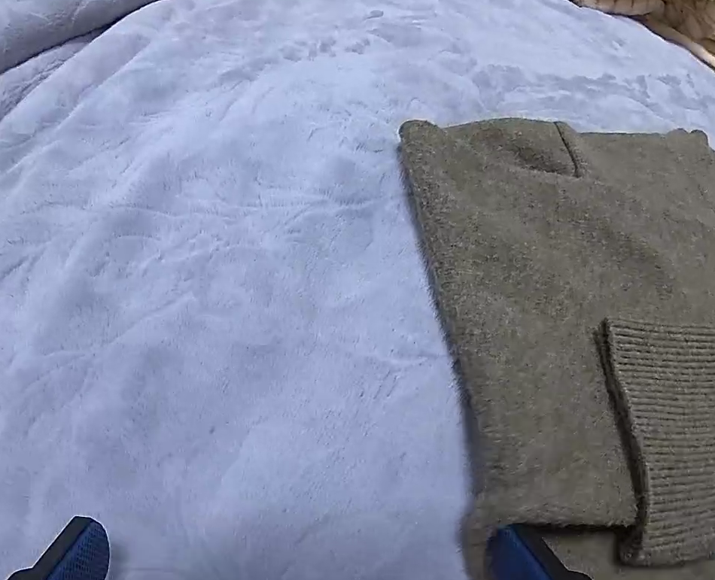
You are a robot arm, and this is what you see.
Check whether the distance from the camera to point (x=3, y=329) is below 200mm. yes
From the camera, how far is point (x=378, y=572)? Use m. 0.104m
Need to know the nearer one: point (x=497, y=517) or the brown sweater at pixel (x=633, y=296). point (x=497, y=517)
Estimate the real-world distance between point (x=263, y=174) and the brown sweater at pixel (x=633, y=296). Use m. 0.152m
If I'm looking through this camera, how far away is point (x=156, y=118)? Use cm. 20.6cm
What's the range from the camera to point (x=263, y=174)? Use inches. 7.2in
